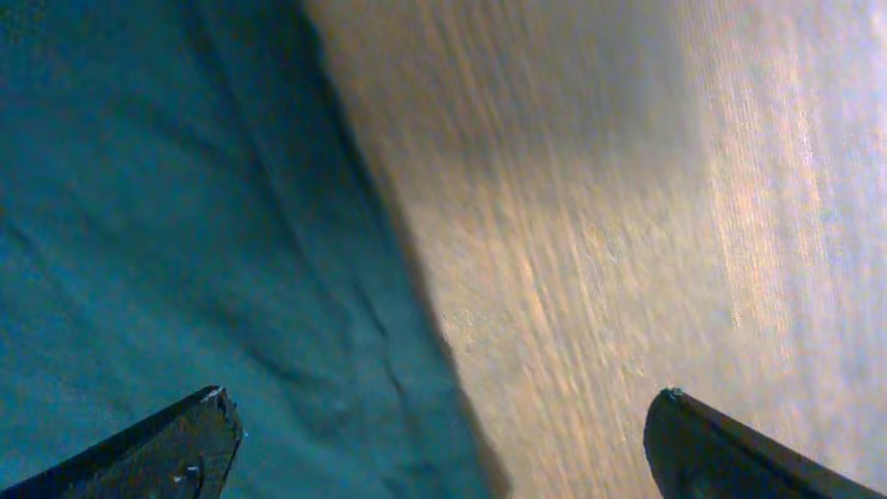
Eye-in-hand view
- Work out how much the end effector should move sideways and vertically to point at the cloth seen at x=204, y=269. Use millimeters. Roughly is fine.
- 69 mm left and 11 mm up to line up with the cloth seen at x=204, y=269.
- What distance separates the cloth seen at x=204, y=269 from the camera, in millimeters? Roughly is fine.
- Looks like 131 mm.
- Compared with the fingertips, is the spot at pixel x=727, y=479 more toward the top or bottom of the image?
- The spot at pixel x=727, y=479 is nearer the bottom of the image than the fingertips.
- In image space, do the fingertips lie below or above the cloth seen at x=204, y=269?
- The fingertips appear below the cloth seen at x=204, y=269 in the image.
